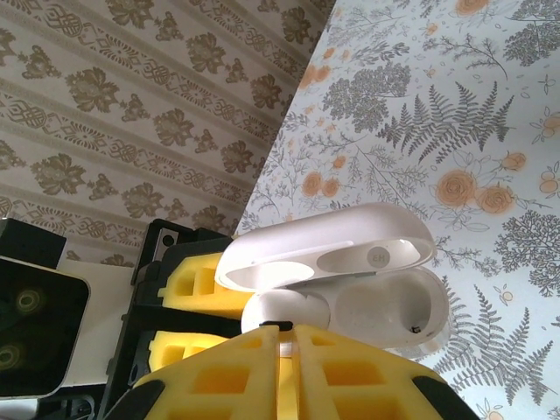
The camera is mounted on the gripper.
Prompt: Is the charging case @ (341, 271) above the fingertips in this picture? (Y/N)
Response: Y

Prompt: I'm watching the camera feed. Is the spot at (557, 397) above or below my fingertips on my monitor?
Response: below

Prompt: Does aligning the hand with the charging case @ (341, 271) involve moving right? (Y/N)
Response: Y

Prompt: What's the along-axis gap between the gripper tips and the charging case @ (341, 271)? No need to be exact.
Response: 7 millimeters

